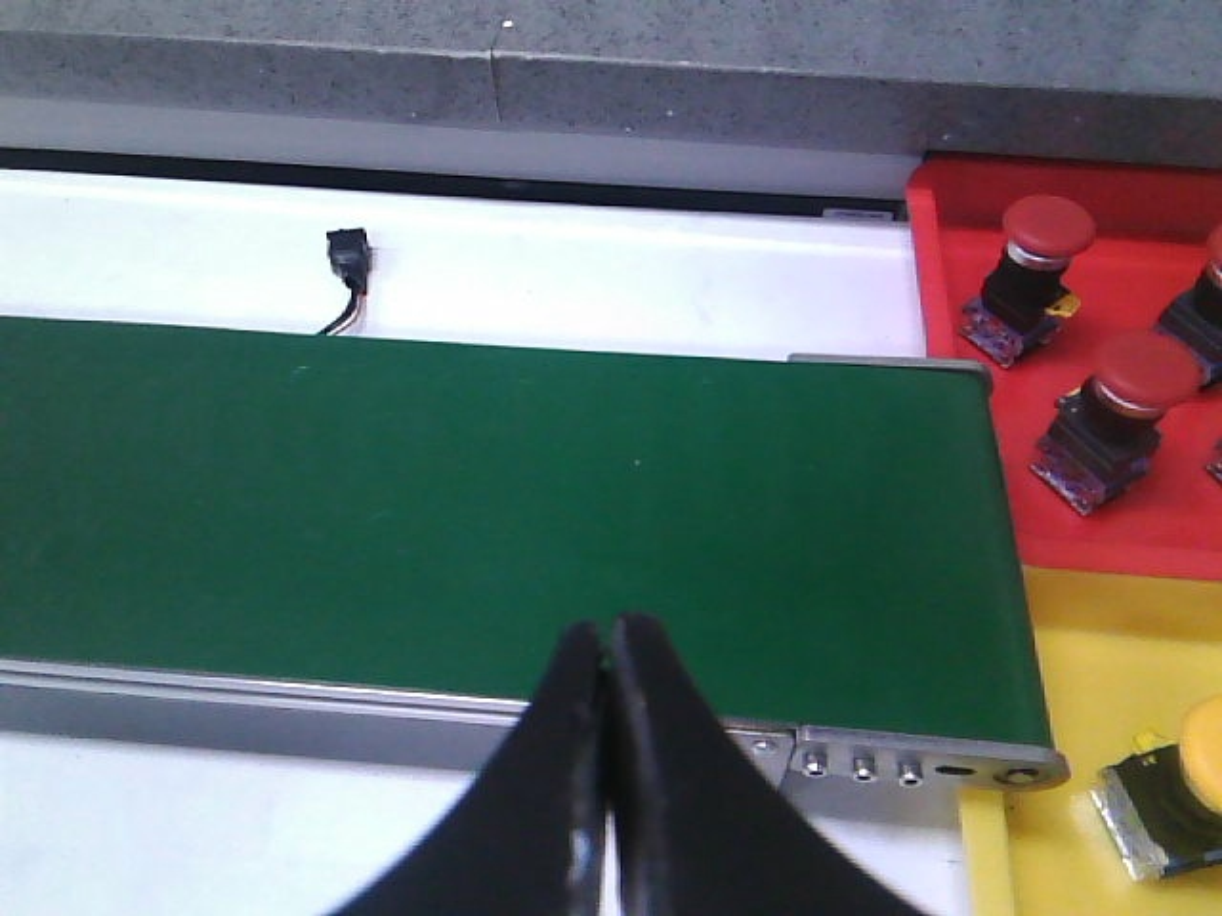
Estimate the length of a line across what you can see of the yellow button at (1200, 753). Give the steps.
Actual size ≈ 2.6 cm
Endpoints: (1200, 705), (1200, 798)
Apparent size = 798 − 705 = 93 px
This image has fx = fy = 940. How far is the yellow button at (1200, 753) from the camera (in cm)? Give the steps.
Distance from the camera = focal length × actual size / apparent size = 940 × 2.6 / 93 = 26.3 cm
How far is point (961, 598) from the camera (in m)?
0.311
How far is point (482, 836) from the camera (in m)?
0.070
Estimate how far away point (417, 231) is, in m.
0.530
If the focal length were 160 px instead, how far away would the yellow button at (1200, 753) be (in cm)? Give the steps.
Distance from the camera = focal length × actual size / apparent size = 160 × 2.6 / 93 = 4.5 cm
